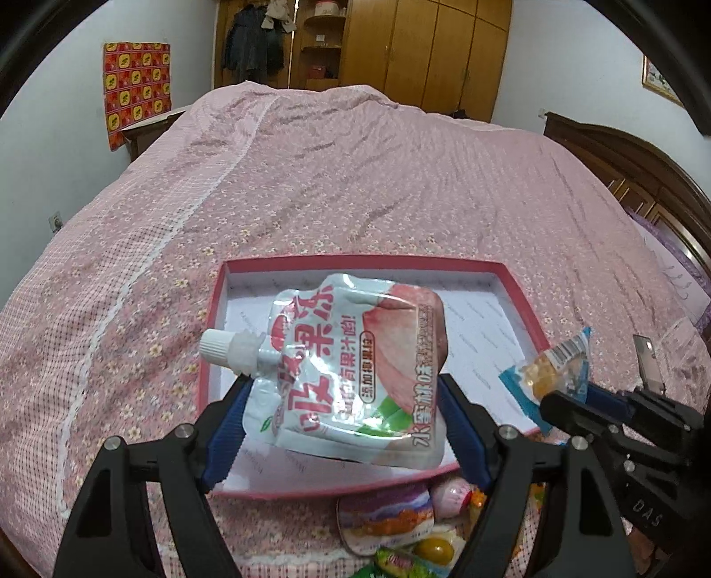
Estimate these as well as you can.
Query: Is the pink-rimmed box seen at x=513, y=287 or the peach jelly pouch seen at x=355, y=368 the nearer one?
Result: When the pink-rimmed box seen at x=513, y=287 and the peach jelly pouch seen at x=355, y=368 are compared by distance to the camera, the closer is the peach jelly pouch.
Query: Is point x=181, y=441 or point x=250, y=137 the nearer one?
Result: When point x=181, y=441 and point x=250, y=137 are compared by distance to the camera, the closer is point x=181, y=441.
Query: Is point x=507, y=269 or point x=472, y=413 the nearer one?
Result: When point x=507, y=269 and point x=472, y=413 are compared by distance to the camera, the closer is point x=472, y=413.
Query: Is point x=264, y=218 or point x=414, y=452 the nearer one?
Result: When point x=264, y=218 and point x=414, y=452 are compared by distance to the camera, the closer is point x=414, y=452.
Query: Distance, the peach jelly pouch seen at x=355, y=368 to point x=414, y=452? (Unit: inches)
Result: The segment joining the peach jelly pouch seen at x=355, y=368 and point x=414, y=452 has a length of 1.4 inches.
